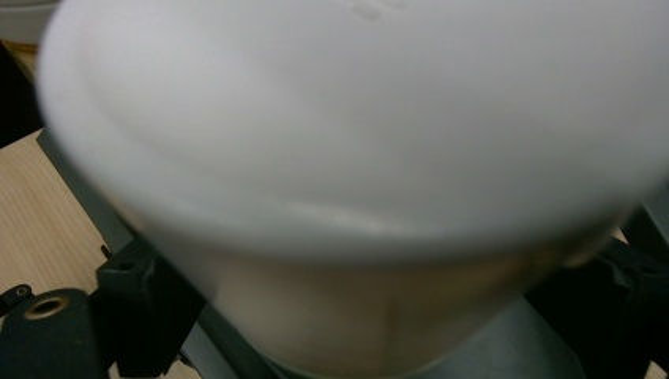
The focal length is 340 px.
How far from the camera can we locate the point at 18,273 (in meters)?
0.331

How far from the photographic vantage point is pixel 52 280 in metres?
0.326

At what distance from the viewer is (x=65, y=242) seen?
0.350 metres
